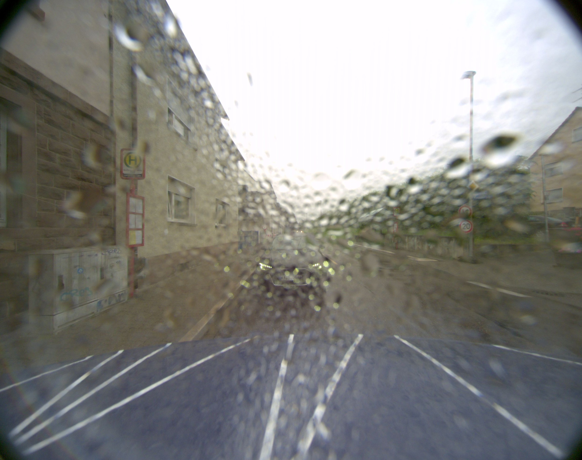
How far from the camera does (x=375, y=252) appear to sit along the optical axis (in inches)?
547

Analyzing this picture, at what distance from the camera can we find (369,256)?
1296 cm

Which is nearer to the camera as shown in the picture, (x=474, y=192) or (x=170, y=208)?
(x=170, y=208)

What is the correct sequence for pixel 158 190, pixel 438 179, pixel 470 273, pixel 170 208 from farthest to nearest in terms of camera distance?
pixel 438 179 > pixel 470 273 > pixel 170 208 > pixel 158 190

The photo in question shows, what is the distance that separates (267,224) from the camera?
30466 millimetres

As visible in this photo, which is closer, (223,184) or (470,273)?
(470,273)

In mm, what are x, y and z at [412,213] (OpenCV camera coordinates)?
(9729, -1529, 16528)

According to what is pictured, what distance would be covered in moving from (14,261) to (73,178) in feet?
5.00

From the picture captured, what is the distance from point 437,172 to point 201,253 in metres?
14.8

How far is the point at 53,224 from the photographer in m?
3.15

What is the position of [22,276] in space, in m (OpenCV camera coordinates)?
(-3.54, 0.57, 2.68)

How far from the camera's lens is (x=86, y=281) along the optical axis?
3.21m

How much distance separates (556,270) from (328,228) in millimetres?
41933

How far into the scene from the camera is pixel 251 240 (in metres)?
19.6

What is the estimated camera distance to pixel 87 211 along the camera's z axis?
368 centimetres

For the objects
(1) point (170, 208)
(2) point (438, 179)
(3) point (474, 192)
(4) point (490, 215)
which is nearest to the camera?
(1) point (170, 208)

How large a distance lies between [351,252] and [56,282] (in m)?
14.5

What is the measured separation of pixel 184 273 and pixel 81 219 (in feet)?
12.8

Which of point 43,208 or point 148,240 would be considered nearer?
point 43,208

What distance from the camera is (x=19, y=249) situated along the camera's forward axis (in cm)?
270

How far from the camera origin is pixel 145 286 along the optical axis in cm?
505

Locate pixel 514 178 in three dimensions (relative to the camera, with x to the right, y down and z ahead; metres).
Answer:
(10.06, -2.46, 9.27)

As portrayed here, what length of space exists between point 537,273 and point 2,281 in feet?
41.2
